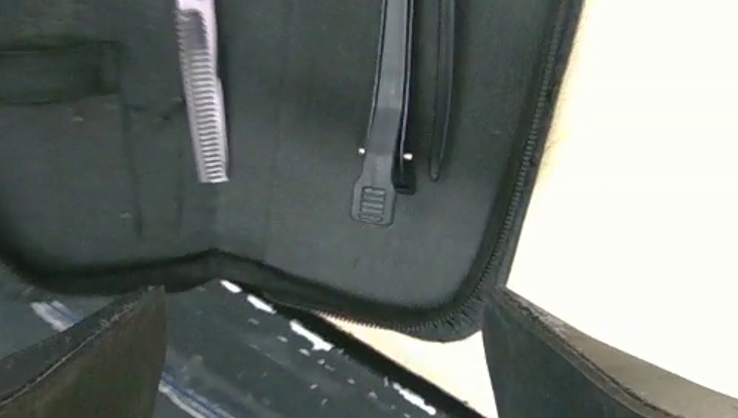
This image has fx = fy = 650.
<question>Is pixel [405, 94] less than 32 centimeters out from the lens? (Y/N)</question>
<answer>Y</answer>
